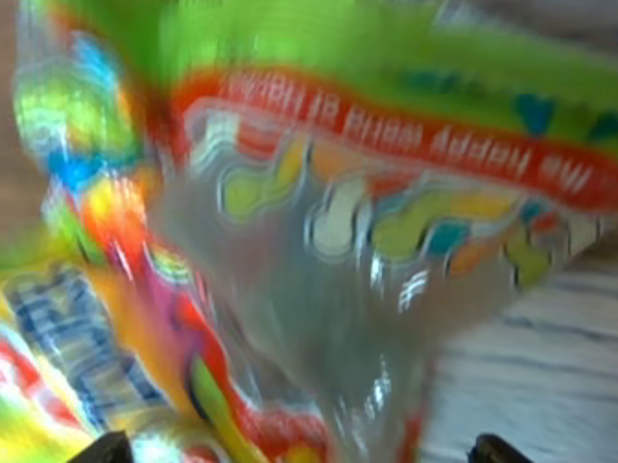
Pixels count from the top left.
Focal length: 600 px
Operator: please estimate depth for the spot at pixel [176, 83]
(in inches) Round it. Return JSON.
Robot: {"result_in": 5}
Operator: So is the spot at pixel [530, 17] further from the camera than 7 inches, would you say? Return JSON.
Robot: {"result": false}
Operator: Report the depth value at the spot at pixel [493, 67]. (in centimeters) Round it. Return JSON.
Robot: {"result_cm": 10}
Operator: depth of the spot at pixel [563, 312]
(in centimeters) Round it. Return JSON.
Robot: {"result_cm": 12}
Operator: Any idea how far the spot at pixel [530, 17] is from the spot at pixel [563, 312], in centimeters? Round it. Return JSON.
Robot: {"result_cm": 6}
